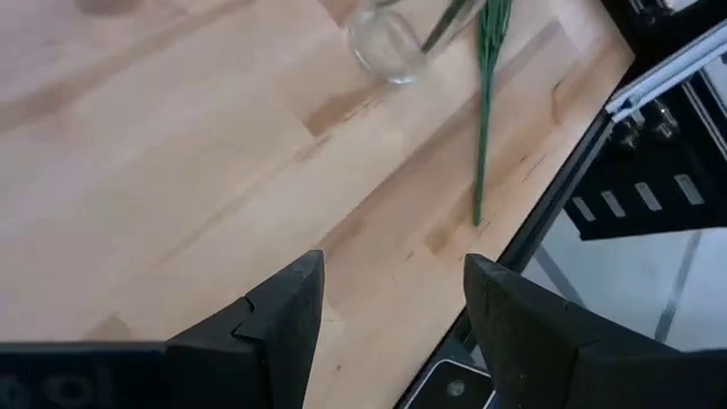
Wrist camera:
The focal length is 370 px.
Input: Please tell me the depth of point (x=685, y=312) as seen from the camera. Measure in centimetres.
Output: 194.4 centimetres
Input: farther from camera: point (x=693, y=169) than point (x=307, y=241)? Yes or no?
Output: yes
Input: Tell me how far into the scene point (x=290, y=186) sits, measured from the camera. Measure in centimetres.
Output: 19.6 centimetres
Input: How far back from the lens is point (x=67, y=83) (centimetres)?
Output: 15.9 centimetres
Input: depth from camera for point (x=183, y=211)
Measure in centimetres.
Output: 17.1 centimetres
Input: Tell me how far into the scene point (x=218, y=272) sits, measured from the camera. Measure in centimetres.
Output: 17.3 centimetres
